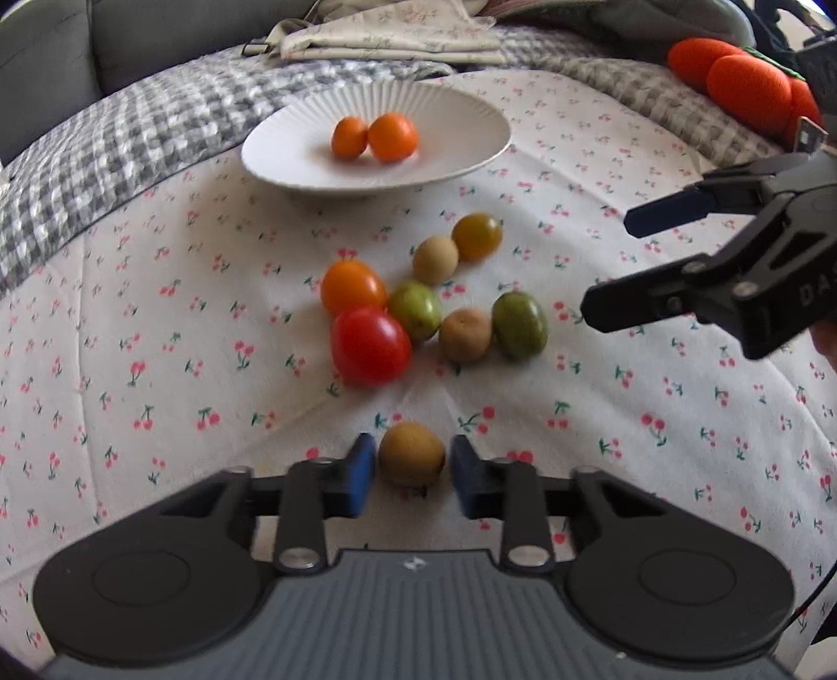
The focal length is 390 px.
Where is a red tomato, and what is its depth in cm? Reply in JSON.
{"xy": [370, 346], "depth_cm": 16.6}
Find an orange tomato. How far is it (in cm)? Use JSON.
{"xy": [393, 138], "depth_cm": 27.0}
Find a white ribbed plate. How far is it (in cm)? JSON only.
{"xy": [463, 133], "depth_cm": 28.9}
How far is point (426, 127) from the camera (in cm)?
31.0
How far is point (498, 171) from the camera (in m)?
0.29
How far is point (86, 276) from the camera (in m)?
0.25
